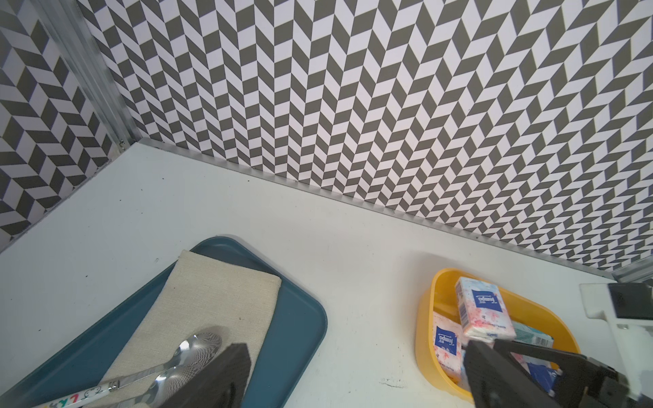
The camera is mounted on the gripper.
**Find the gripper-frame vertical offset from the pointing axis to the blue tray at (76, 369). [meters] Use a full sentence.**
The up/down move of the end effector in its own frame that lines it up with the blue tray at (76, 369) is 0.165 m down.

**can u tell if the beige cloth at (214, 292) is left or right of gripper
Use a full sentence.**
Compared with the jaws, the beige cloth at (214, 292) is off to the left.

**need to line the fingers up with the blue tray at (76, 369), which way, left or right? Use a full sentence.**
Relative to my fingers, the blue tray at (76, 369) is on my left.

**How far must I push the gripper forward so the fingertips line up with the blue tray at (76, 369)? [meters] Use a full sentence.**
The fingertips would come level with the blue tray at (76, 369) after a forward move of 0.088 m.

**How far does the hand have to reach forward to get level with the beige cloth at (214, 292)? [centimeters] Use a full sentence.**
Looking down the gripper's axis, the fingertips are behind the beige cloth at (214, 292) by 16.9 cm.

